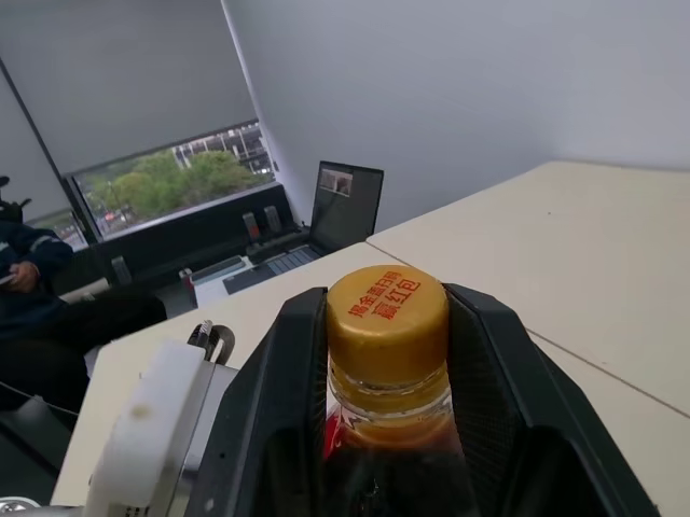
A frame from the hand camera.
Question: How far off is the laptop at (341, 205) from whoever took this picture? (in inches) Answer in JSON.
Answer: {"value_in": 40.5}

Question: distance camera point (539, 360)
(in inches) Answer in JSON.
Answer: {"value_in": 2.6}

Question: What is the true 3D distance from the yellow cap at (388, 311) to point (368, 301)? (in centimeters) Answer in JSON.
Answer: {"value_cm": 0.6}

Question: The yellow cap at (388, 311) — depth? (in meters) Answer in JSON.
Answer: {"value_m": 0.088}

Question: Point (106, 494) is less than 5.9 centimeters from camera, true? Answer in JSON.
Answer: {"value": false}

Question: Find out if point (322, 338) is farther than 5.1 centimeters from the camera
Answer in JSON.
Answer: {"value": true}

